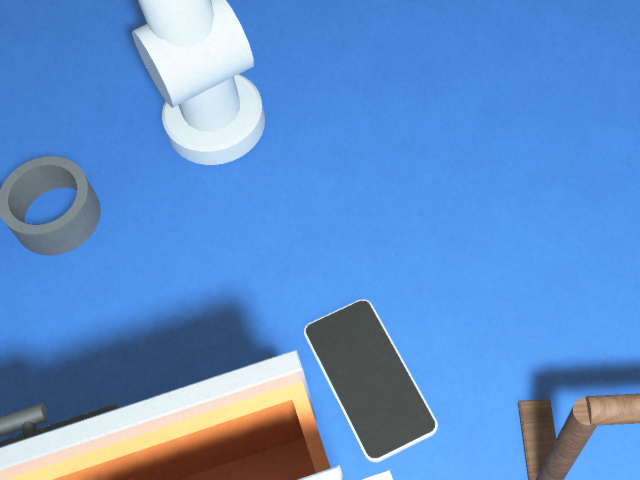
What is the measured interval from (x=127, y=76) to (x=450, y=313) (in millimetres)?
497

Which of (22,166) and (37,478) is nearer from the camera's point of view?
(37,478)

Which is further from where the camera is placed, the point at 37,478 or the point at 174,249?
the point at 174,249

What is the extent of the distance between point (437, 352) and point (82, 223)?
403 mm

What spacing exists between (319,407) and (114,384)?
211 mm

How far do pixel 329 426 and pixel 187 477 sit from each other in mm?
352

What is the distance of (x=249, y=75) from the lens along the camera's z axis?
43.11 inches

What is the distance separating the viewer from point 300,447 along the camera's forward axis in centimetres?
54.2

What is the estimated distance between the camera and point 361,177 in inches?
39.84

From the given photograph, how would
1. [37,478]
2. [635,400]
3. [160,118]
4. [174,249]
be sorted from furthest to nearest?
1. [160,118]
2. [174,249]
3. [635,400]
4. [37,478]

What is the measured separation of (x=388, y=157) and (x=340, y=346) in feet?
0.78

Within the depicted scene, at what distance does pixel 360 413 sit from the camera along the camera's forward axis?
0.87 m

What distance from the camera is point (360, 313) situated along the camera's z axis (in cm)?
92.4

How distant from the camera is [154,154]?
105.0 cm

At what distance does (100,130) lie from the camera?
107.4 centimetres

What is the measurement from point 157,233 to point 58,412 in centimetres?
21.8

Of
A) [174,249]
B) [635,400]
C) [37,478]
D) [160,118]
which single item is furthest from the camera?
[160,118]

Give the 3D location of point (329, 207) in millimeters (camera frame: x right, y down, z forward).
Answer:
(10, -36, 997)

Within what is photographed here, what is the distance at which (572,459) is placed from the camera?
0.71m

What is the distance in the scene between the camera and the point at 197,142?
39.78 inches

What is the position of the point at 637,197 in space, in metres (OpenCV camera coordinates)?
(0.341, -0.046, 0.971)

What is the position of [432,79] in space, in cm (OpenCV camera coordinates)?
(13.3, -19.0, 106.9)
